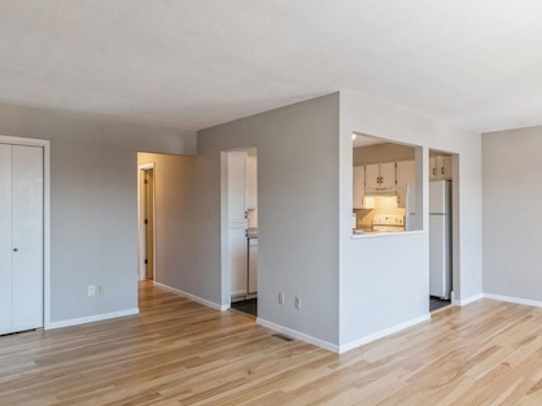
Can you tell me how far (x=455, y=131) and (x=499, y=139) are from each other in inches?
33.3

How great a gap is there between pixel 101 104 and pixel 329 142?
2525 millimetres

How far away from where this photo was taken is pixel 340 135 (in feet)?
12.4

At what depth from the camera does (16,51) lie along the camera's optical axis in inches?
127

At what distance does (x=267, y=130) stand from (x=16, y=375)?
3298 millimetres

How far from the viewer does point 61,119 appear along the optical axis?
202 inches

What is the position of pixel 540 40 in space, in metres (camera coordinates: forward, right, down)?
(2.57, 1.84, -1.11)

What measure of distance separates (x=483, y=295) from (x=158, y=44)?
5436 mm

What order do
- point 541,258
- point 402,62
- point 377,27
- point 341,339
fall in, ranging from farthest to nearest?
point 541,258 → point 341,339 → point 402,62 → point 377,27

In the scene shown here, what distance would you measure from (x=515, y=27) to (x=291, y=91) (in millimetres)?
2005

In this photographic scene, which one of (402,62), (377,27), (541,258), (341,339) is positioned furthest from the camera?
(541,258)

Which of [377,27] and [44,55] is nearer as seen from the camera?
[377,27]

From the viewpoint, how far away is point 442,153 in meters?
5.53

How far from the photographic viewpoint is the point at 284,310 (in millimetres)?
4396

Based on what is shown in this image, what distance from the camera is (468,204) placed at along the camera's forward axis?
18.1 ft

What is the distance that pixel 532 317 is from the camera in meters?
4.55

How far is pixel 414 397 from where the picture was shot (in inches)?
107

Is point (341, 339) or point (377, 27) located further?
point (341, 339)

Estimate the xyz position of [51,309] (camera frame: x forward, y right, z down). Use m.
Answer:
(4.95, -2.49, 1.25)

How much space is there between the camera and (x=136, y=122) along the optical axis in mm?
5553

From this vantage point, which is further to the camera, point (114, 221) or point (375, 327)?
point (114, 221)

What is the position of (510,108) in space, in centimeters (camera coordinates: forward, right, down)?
(429, 273, -108)

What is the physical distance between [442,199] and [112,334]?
4.58m
